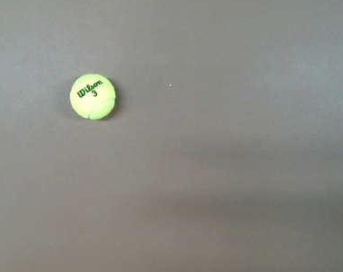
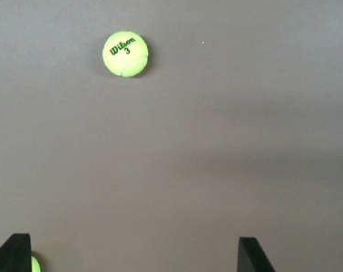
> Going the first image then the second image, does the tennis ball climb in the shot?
yes
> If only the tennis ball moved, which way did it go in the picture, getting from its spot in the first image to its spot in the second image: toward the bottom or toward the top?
toward the top
